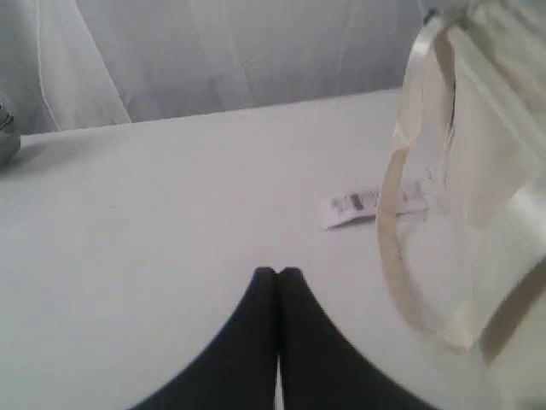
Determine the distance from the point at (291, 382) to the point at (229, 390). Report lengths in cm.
Roughly 1.1 cm.

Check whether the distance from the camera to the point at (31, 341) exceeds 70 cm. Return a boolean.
False

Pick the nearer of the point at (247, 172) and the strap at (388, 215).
The strap at (388, 215).

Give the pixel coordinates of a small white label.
(363, 205)

